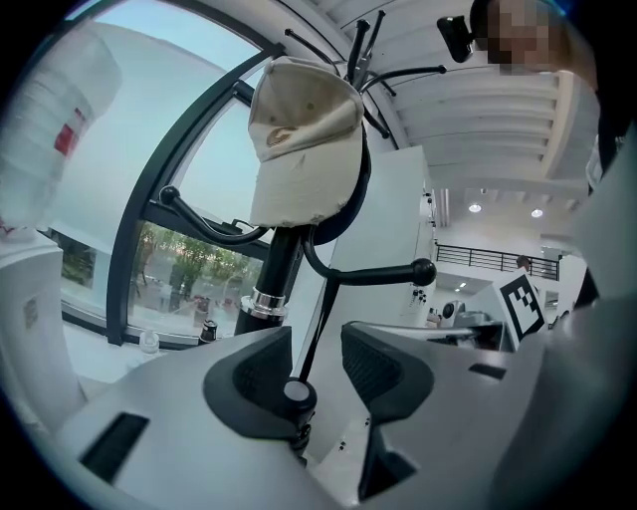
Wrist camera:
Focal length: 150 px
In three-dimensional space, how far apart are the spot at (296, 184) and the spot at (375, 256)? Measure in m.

0.605 meters

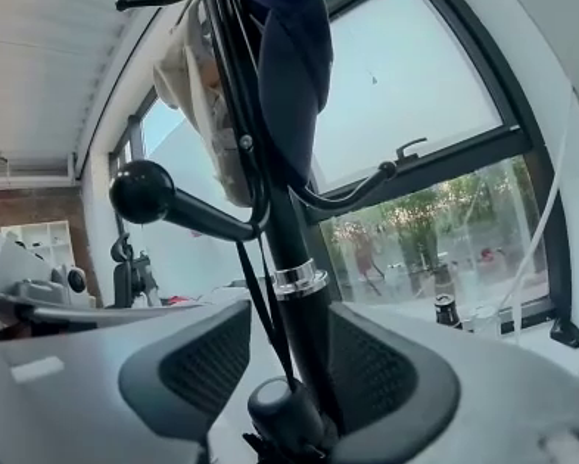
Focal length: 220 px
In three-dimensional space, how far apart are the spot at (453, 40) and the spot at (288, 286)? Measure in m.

0.979 meters

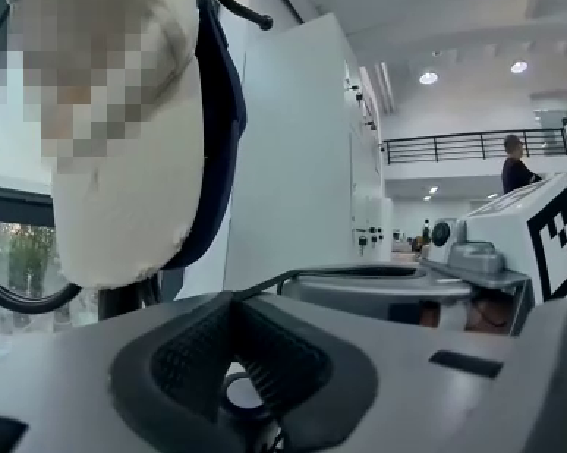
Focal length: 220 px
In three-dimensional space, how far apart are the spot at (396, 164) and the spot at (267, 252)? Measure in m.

6.803 meters

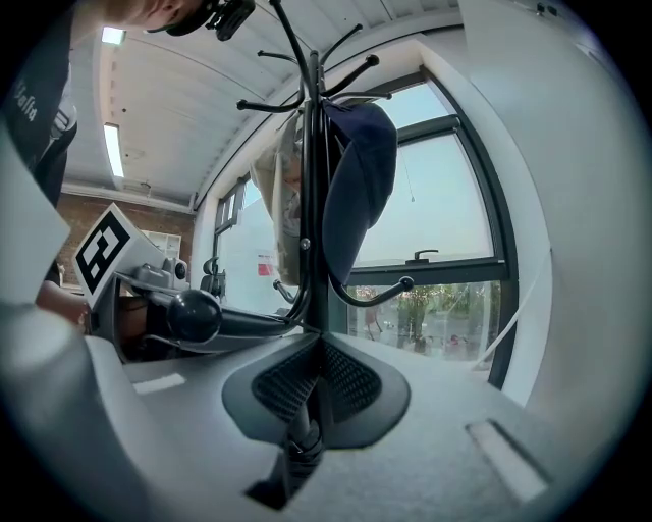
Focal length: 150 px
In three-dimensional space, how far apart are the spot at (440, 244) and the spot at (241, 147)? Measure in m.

2.272 meters

